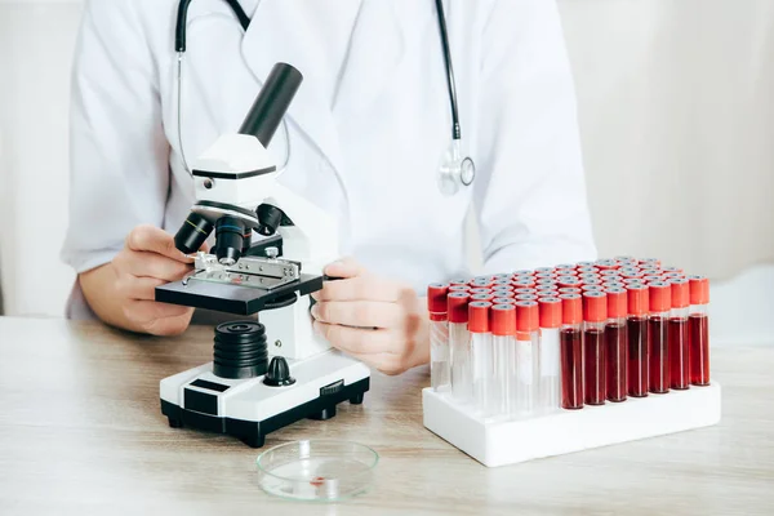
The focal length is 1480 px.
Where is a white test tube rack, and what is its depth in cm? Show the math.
Position in the image: (569, 423)
Edges: (427, 428), (719, 413)
Apparent size = √((719 − 427)² + (428 − 413)²) = 292 px
True size ≈ 22.3 cm
Distance = focal length × true size ÷ apparent size = 1480 × 22.3 ÷ 292 = 113.0 cm
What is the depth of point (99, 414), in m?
1.216
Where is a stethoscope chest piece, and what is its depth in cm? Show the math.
Position in the image: (456, 170)
Edges: (452, 195), (458, 141)
Apparent size = √((458 − 452)² + (195 − 141)²) = 54 px
True size ≈ 5.5 cm
Distance = focal length × true size ÷ apparent size = 1480 × 5.5 ÷ 54 = 150.7 cm
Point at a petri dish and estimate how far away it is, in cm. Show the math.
Position in the image: (317, 470)
Edges: (258, 472), (376, 466)
Apparent size = √((376 − 258)² + (472 − 466)²) = 118 px
True size ≈ 8.7 cm
Distance = focal length × true size ÷ apparent size = 1480 × 8.7 ÷ 118 = 109.1 cm
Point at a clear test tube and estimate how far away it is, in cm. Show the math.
Position in the image: (526, 359)
Edges: (525, 416), (528, 301)
Apparent size = √((528 − 525)² + (416 − 301)²) = 115 px
True size ≈ 8.7 cm
Distance = focal length × true size ÷ apparent size = 1480 × 8.7 ÷ 115 = 112.0 cm
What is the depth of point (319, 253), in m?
1.237
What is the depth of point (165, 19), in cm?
149.5
